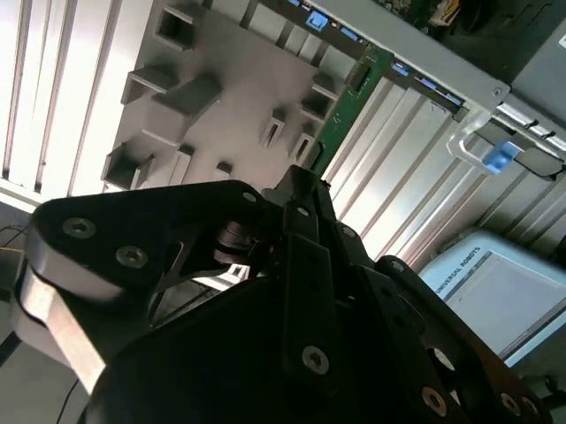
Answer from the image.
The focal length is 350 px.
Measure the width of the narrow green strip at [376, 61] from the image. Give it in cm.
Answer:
1.3 centimeters
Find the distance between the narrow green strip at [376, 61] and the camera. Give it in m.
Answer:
0.162 meters
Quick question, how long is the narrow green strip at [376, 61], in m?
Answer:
0.063 meters
